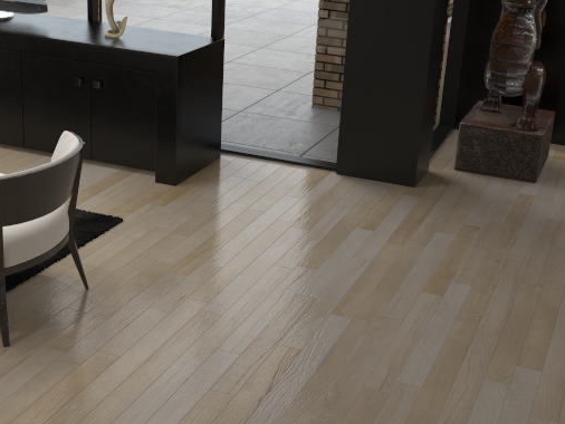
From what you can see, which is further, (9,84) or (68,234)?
(9,84)

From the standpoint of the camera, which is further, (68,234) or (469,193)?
(469,193)

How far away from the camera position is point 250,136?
6202 mm

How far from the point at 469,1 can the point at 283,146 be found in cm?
176

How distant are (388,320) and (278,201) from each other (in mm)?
1481

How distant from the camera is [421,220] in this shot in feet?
17.4

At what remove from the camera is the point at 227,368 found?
3.69 metres

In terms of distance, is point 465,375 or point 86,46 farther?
point 86,46

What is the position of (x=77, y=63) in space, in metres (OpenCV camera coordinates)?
(-1.17, -0.85, 5.66)

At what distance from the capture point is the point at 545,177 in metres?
6.13

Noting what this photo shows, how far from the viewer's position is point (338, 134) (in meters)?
5.93

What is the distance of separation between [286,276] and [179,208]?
990mm

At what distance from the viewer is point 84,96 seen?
572 cm

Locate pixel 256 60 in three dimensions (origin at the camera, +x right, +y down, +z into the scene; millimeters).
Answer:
(-159, -920, 6030)

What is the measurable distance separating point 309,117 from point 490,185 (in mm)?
1169

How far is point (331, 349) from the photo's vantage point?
12.7 ft

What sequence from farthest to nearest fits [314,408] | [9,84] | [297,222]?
1. [9,84]
2. [297,222]
3. [314,408]

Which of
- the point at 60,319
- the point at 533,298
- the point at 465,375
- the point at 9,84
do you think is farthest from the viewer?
the point at 9,84

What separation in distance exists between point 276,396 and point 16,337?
1070 millimetres

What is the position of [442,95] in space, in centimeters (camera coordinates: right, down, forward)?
(110, -80, 675)

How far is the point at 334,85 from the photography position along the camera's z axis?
5.90 meters

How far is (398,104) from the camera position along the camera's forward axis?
569 cm

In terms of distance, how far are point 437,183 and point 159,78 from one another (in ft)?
5.79
